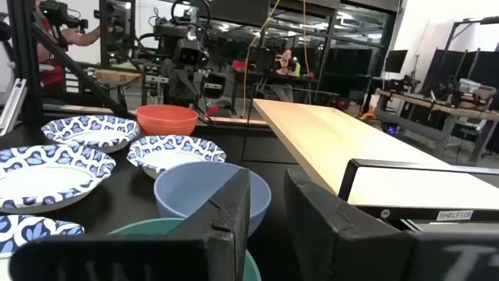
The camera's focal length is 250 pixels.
How far off is the blue bowl @ (189, 183) from the hand's fingertips?
Options: 28.3 cm | 20.0 cm
Answer:
28.3 cm
Current distance from fingertips to the green bowl @ (158, 226)?
Options: 18.0 cm | 65.6 cm | 27.7 cm | 42.6 cm
Answer:
18.0 cm
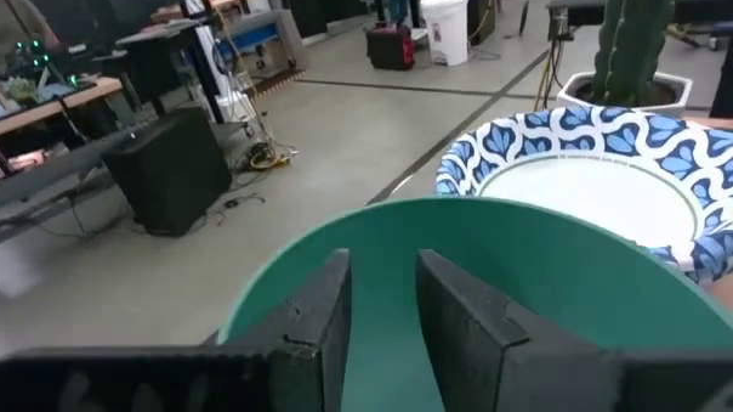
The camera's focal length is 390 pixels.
How far off is the green bowl @ (575, 272) from the hand's fingertips?
Options: 9.2 cm | 4.5 cm
Answer:
9.2 cm
Current distance from fingertips to the white patterned bowl @ (626, 168)?
Options: 42.4 cm | 26.4 cm
Answer:
26.4 cm
